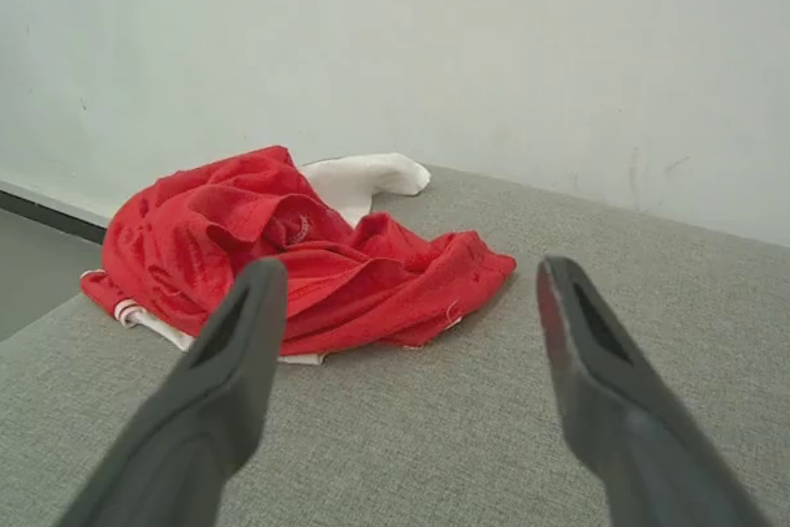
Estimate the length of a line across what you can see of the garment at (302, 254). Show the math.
Physical size ≈ 23.7 cm
Edge pixels: (104, 242), (512, 268)
Apparent size = √((512 - 104)² + (268 - 242)²) = 409 px
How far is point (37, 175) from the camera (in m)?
1.15
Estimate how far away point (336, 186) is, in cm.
46.0
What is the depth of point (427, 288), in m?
0.33
